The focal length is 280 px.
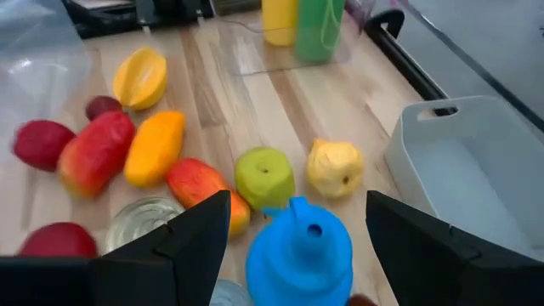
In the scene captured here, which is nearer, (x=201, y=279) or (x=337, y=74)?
(x=201, y=279)

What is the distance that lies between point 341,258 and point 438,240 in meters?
0.081

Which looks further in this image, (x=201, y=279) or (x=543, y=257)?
(x=543, y=257)

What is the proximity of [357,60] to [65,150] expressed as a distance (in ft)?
1.559

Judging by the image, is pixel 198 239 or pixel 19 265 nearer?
pixel 19 265

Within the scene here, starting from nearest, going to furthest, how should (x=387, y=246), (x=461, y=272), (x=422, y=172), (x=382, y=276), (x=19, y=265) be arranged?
(x=19, y=265) < (x=461, y=272) < (x=387, y=246) < (x=382, y=276) < (x=422, y=172)

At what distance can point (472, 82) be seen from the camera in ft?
5.802

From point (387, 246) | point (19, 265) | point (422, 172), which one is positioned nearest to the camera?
point (19, 265)

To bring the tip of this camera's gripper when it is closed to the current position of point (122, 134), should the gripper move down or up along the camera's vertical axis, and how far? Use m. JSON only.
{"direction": "up", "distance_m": 0.044}

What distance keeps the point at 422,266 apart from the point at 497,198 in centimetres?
37.6

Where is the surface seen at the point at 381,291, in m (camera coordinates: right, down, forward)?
(0.117, 0.147, 0.291)

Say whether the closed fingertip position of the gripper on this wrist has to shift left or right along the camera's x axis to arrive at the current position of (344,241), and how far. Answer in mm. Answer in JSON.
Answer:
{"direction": "right", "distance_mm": 28}

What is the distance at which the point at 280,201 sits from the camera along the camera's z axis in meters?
0.306

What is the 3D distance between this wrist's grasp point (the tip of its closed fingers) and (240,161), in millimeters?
206

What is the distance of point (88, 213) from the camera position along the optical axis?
13.16 inches

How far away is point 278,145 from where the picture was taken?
39.6 cm

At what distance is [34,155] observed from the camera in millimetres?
327

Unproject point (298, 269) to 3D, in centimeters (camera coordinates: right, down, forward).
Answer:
(1.3, 5.7, 13.6)

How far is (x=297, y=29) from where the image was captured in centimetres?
46.4

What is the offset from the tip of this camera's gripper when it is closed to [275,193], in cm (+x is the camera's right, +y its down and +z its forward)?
(-0.7, 2.4, 18.6)

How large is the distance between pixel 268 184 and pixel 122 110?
0.905ft

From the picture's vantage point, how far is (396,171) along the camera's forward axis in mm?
355

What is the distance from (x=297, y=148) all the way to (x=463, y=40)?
7.541 feet

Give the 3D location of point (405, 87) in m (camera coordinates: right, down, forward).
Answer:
(0.229, -0.113, 0.467)

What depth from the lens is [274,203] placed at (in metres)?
0.303

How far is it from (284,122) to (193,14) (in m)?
0.320

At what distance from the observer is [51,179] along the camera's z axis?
0.360 m
